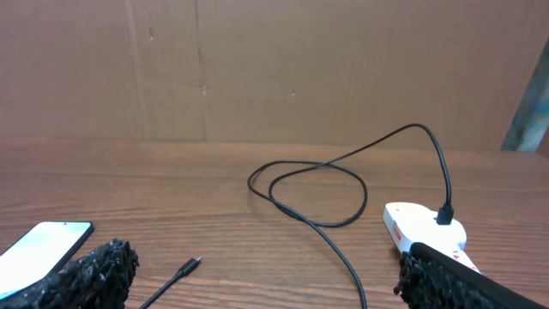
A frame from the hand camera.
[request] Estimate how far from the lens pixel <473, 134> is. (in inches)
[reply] about 23.9 in
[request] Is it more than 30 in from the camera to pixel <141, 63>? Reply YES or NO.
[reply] NO
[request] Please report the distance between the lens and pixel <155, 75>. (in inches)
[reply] about 23.1 in
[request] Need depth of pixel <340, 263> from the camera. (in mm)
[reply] about 323 mm
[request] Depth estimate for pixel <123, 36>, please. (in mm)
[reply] about 558 mm
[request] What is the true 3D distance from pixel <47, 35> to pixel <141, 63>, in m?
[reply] about 0.194 m
